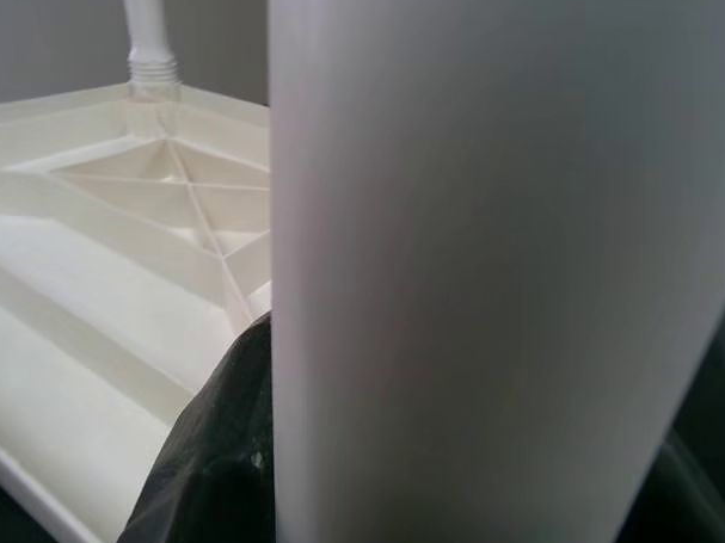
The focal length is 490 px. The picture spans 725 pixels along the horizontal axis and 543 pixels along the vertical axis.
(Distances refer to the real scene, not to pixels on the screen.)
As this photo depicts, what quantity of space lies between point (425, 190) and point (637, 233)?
0.073ft

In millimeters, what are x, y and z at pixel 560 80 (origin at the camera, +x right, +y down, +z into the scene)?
(18, -17, 43)

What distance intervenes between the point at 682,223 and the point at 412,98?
0.031 meters

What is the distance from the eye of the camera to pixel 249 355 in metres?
0.069

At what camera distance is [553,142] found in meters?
0.046

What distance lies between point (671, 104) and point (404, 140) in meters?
0.025

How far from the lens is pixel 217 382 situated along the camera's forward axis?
0.067 metres

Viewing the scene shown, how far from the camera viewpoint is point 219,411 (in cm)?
6.3

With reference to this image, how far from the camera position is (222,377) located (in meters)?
0.067

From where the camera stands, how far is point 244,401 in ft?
0.208

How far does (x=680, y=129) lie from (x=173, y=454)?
66 millimetres

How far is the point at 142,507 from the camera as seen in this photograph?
58 millimetres

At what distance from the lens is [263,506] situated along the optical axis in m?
0.060

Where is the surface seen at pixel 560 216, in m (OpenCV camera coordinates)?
(0.020, -0.005, 0.048)

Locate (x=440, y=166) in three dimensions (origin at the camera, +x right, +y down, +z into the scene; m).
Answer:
(0.007, -0.010, 0.047)

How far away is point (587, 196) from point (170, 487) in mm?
56

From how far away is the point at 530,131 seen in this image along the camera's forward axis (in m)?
0.045
